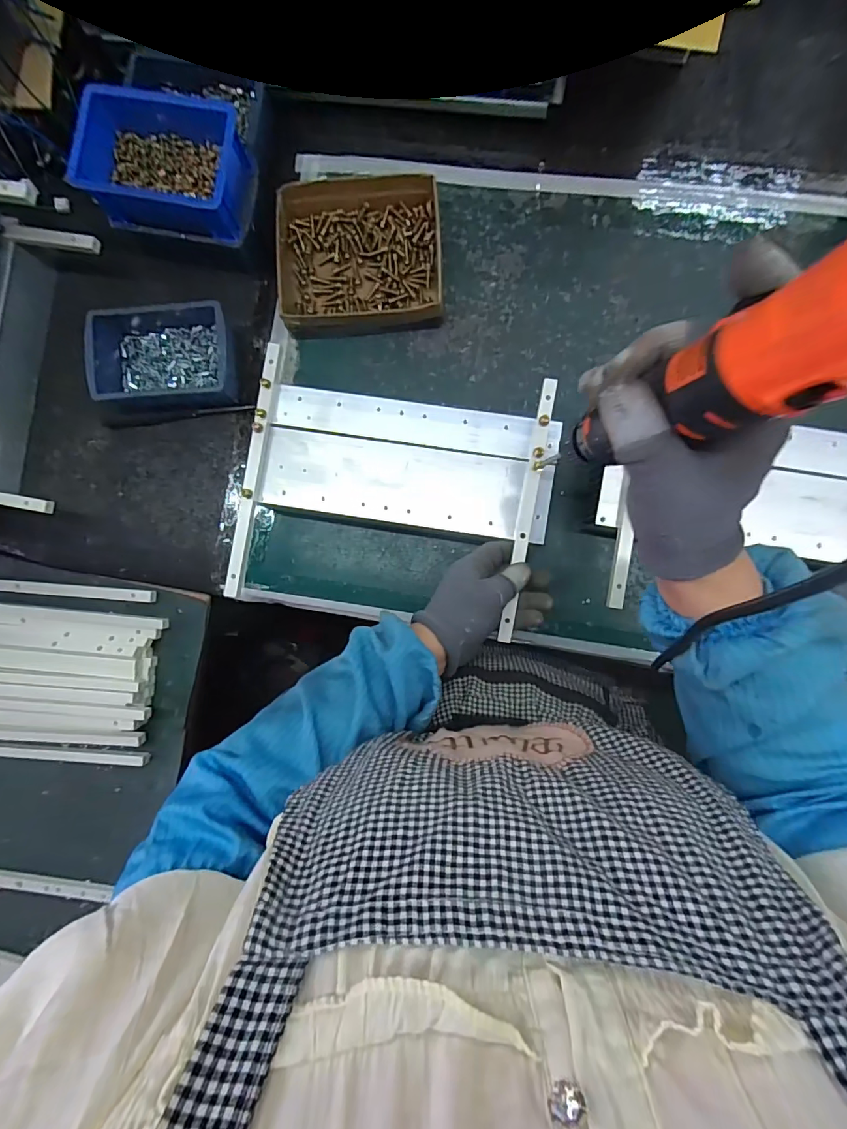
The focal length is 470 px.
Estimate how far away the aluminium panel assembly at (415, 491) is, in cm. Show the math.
Opposite edges: (244, 467), (547, 514)
Physical span ~ 29.7 cm
Span in pixels = sqrt((547 - 244)**2 + (514 - 467)**2) = 307 px
Depth = focal length * physical span / span in pixels = 470 * 29.7 / 307 = 45.5 cm
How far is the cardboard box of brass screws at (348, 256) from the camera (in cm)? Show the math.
Opposite edges: (276, 256), (441, 256)
Physical span ~ 17.6 cm
Span in pixels = 441 - 276 = 165 px
Depth = focal length * physical span / span in pixels = 470 * 17.6 / 165 = 50.1 cm
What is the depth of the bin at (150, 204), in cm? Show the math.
Opposite edges: (70, 149), (257, 182)
Physical span ~ 18.8 cm
Span in pixels = sqrt((257 - 70)**2 + (182 - 149)**2) = 190 px
Depth = focal length * physical span / span in pixels = 470 * 18.8 / 190 = 46.5 cm
